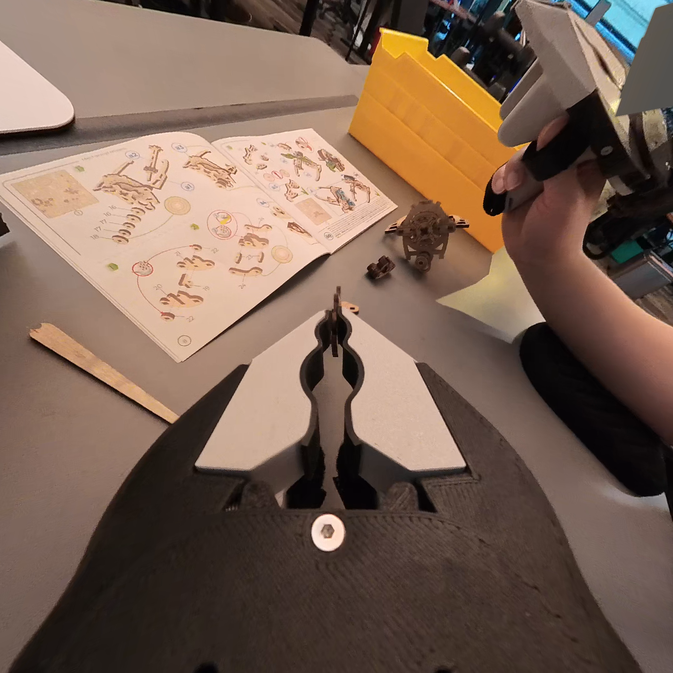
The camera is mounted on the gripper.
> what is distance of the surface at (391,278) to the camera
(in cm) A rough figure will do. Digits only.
27
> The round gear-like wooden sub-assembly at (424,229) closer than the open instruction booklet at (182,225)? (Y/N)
N
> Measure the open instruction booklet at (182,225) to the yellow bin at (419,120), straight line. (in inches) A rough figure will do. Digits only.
12
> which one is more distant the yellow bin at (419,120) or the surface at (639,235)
surface at (639,235)
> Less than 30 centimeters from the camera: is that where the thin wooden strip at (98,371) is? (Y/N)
Y
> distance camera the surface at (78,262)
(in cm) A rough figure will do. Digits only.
15
